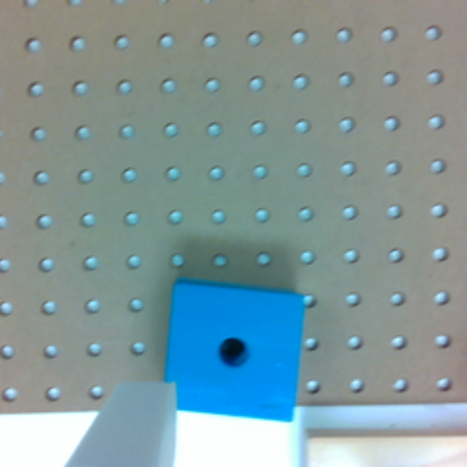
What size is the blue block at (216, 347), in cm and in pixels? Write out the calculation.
Real size ≈ 7.0 cm
Endpoints: (167, 342), (299, 356)
Size in the image = √((299 − 167)² + (356 − 342)²) = 133 px
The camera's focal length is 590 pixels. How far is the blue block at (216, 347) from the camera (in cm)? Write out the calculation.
Distance from the camera = focal length × real size / size in the image = 590 × 7.0 / 133 = 31.1 cm
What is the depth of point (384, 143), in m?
0.343
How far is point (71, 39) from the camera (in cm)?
34.2
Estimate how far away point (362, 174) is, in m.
0.344
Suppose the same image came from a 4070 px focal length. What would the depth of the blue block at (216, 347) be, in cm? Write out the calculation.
Distance from the camera = focal length × real size / size in the image = 4070 × 7.0 / 133 = 214.2 cm
